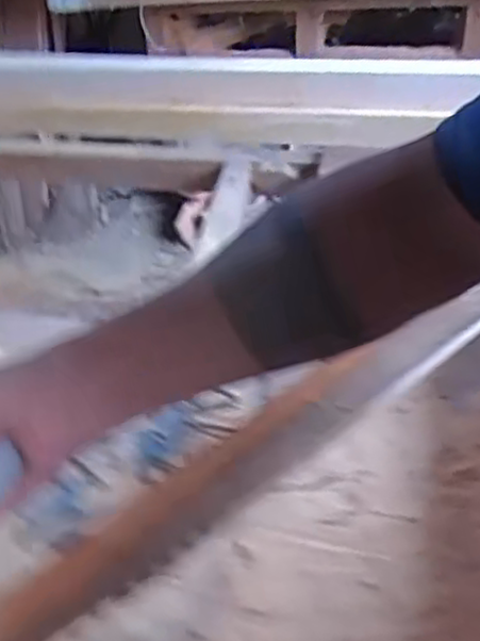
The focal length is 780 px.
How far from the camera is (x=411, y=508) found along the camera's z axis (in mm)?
596

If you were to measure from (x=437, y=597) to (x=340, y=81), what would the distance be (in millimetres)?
561

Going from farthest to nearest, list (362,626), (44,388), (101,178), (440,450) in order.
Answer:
1. (101,178)
2. (440,450)
3. (362,626)
4. (44,388)

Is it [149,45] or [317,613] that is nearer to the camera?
[317,613]

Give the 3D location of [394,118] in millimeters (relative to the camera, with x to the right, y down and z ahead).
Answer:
(176, -233, 876)

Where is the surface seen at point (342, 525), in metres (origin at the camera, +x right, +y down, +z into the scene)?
(0.074, 0.148, 0.590)

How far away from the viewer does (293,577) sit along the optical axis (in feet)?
1.84

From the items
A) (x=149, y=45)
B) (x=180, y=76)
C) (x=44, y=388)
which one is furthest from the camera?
(x=149, y=45)

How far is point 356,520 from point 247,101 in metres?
0.51

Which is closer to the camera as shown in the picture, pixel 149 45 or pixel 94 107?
pixel 94 107

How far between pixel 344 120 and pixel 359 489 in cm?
45.4

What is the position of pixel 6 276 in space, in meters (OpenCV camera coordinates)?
(-0.625, -0.123, 2.051)

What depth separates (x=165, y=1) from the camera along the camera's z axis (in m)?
1.68

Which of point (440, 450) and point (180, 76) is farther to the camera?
point (180, 76)

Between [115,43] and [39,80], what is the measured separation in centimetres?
106.8

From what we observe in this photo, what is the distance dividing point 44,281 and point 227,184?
1.26 m

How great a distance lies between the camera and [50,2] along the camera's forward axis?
171.2cm

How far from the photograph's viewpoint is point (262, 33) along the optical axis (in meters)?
2.00

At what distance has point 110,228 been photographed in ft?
7.54

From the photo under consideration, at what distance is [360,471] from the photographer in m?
0.62

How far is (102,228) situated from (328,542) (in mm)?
1830

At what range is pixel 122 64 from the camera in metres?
0.92

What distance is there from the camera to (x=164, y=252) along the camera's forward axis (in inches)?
85.56
